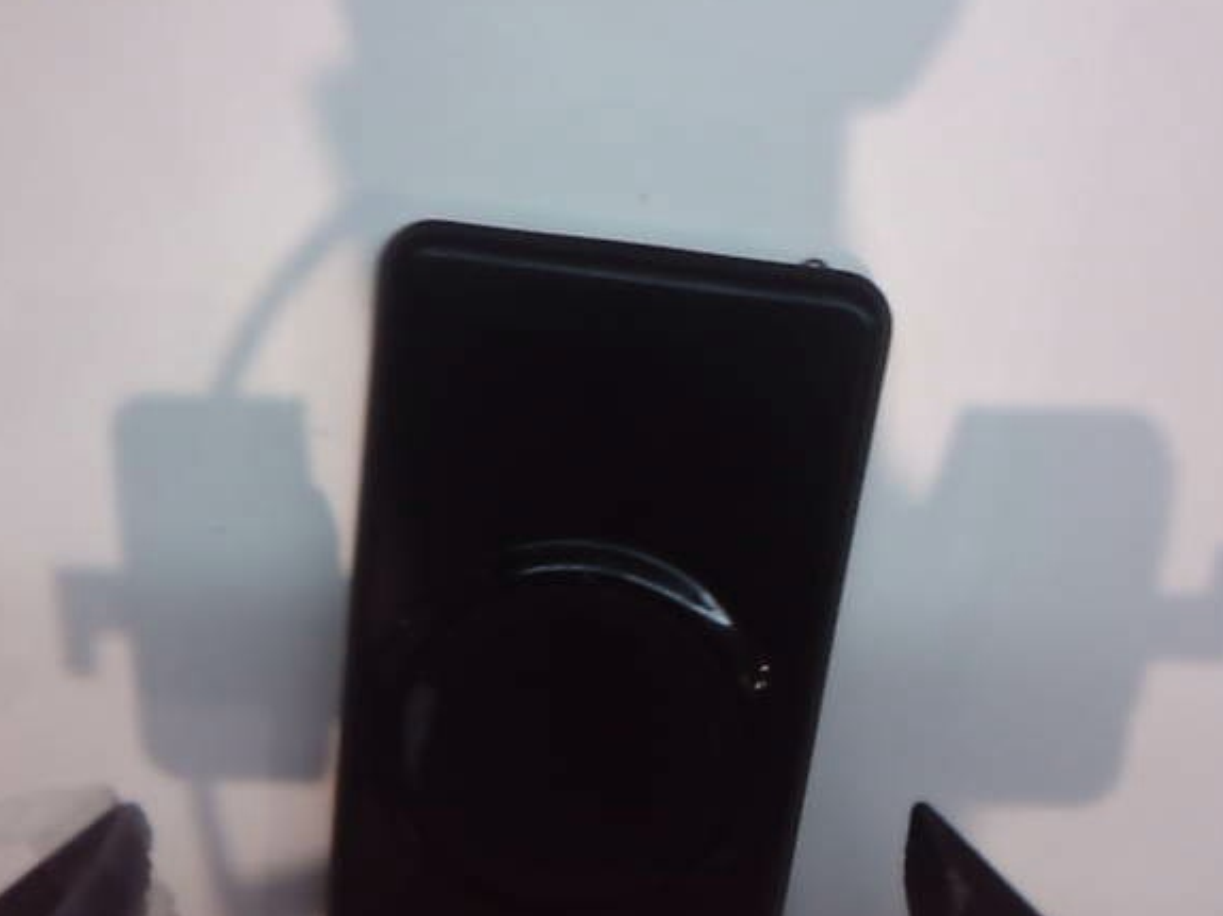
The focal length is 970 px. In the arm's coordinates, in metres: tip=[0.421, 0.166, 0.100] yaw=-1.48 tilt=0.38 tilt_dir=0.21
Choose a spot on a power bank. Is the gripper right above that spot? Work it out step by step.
Power bank: pixel (601, 620)
Where the gripper would land: (568, 661)
Error right in the image ≈ 0.005 m
Error up in the image ≈ 0.006 m
Image right, in the arm's axes = (cos(yaw), sin(yaw)) = (cos(-1.48), sin(-1.48)) = (0.091, -0.996)
Image up, in the arm's axes = (-sin(yaw), cos(yaw)) = (0.996, 0.091)
Move = error right · image right + error up · image up = 0.005 · (0.091, -0.996) + 0.006 · (0.996, 0.091) = (0.006, -0.004) m
Goal = tip + move = (0.421, 0.166) + (0.006, -0.004) = (0.427, 0.162) m
Distance to move = √(0.006² + (-0.004)²) = 0.007 m
Lined up (within 0.02 m)? 0.007 < 0.02, so yes
